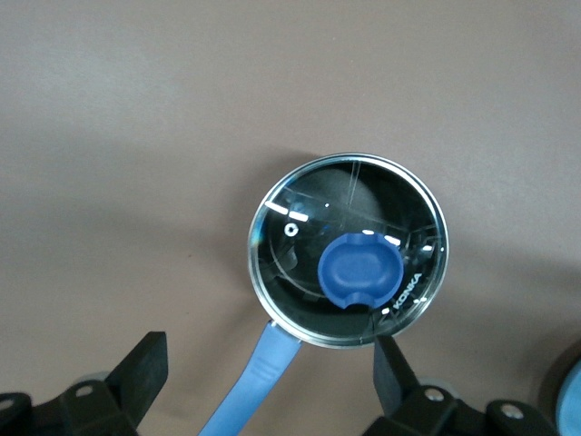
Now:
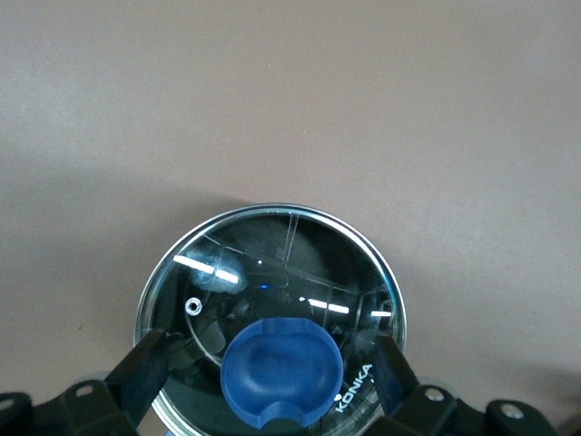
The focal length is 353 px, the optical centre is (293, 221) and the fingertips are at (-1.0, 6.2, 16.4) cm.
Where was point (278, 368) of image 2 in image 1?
[357, 269]
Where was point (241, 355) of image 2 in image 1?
[331, 258]
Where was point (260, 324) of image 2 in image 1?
[345, 237]
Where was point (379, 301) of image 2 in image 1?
[424, 237]
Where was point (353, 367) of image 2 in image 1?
[408, 275]
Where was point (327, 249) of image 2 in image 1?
[381, 193]
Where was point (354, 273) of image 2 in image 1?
[404, 214]
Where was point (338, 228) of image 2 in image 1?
[392, 169]
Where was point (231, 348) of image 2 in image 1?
[325, 254]
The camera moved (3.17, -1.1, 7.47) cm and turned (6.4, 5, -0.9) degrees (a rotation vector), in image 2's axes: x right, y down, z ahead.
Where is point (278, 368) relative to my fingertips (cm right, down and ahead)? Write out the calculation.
In image 1: (357, 269)
Lens distortion: small
Corrected for the turn = (357, 269) rotated by (-6.4, -5, 0.9) degrees = (326, 310)
Disparity in y = 310 - 368 = -58 px
Pixels from centre = 310 - 221 = 89 px
Depth = (focal length · move down - pixels from centre · move ahead) / disparity = (353 · (-1.1) - 89 · 7.47) / (-58) = (-388.3 - 664.83) / (-58) = -1053.13 / (-58) = 18.2 cm
Right of the camera = (x - centre x) · depth / focal length = (278 - 293) · 18.2 / 353 = -0.8 cm
Down from the camera = (y - centre y) · depth / focal length = (368 - 221) · 18.2 / 353 = 7.6 cm
Offset = (right, down, depth) - fingertips = (-0.8, 7.6, 18.2) - (-1.0, 6.2, 16.4) = (0.2, 1.4, 1.8) cm
If I closed now, would that point be between the fingertips? no
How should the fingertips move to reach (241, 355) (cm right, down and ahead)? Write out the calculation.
In image 1: (331, 258)
Lens distortion: small
Corrected for the turn = (331, 258) rotated by (-6.4, -5, 0.9) degrees = (300, 299)
Disparity in x = 300 - 241 = 59 px
Pixels from centre = 300 - 293 = 7 px
Depth = (focal length · move right - pixels from centre · move ahead) / disparity = (353 · 3.17 - 7 · 7.47) / 59 = (1119.01 - 52.29) / 59 = 1066.72 / 59 = 18.1 cm
Right of the camera = (x - centre x) · depth / focal length = (241 - 293) · 18.1 / 353 = -2.7 cm
Down from the camera = (y - centre y) · depth / focal length = (355 - 221) · 18.1 / 353 = 6.9 cm
Offset = (right, down, depth) - fingertips = (-2.7, 6.9, 18.1) - (-1.0, 6.2, 16.4) = (-1.7, 0.7, 1.7) cm
If I closed now, would that point be between the fingertips? no
